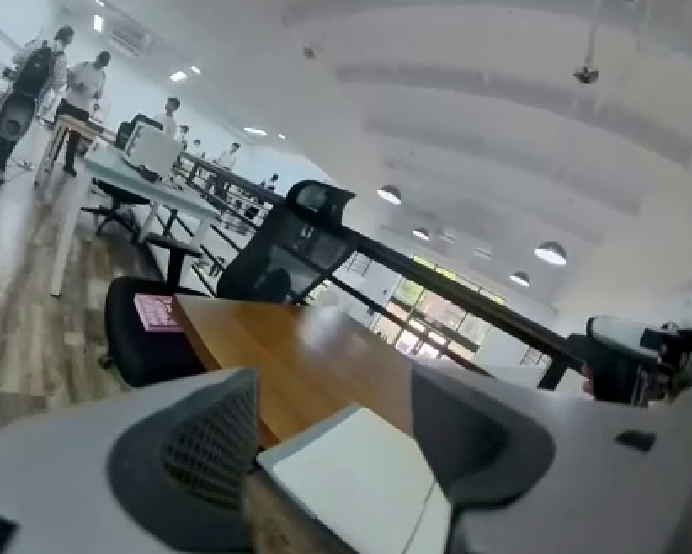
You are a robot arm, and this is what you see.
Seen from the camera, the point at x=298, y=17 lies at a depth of 2.49 metres.
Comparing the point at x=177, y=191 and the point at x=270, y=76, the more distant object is the point at x=270, y=76.
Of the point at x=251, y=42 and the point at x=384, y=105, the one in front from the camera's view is the point at x=251, y=42.
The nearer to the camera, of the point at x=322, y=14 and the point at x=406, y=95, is the point at x=322, y=14.
